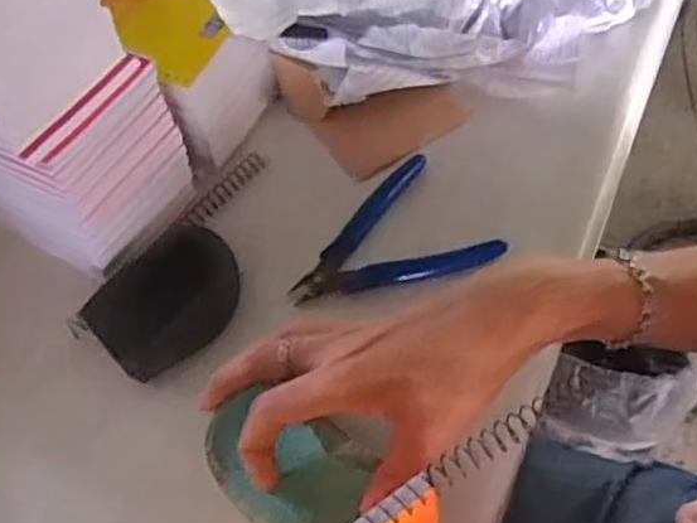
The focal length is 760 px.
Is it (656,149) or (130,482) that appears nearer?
(130,482)

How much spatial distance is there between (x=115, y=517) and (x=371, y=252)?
19.8 centimetres

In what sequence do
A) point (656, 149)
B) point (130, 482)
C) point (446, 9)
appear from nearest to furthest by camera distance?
point (130, 482) → point (446, 9) → point (656, 149)

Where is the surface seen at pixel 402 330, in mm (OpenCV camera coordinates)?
(24, 31, 336)

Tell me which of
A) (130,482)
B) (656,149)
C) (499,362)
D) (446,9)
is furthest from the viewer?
(656,149)

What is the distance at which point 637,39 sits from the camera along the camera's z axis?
51.5 centimetres

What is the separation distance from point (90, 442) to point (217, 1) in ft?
0.82

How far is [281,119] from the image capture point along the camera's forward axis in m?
0.52

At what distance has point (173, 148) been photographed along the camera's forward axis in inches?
17.22

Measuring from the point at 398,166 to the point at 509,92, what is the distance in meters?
0.09

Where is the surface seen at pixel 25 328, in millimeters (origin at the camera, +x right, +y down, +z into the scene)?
(-182, 38, 442)

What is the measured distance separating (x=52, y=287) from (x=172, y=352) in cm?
9.5

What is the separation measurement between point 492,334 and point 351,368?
6.3 centimetres

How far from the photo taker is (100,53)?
0.38m

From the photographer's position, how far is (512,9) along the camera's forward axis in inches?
19.34

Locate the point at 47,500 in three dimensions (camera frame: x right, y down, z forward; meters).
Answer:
(-0.152, 0.121, 0.396)

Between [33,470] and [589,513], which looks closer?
[33,470]

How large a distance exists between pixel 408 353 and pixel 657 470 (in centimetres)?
30.1

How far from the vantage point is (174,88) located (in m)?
0.44

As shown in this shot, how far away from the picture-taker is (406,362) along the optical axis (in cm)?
32.8

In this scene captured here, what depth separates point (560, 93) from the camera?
1.608 ft

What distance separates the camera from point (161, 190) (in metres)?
0.45
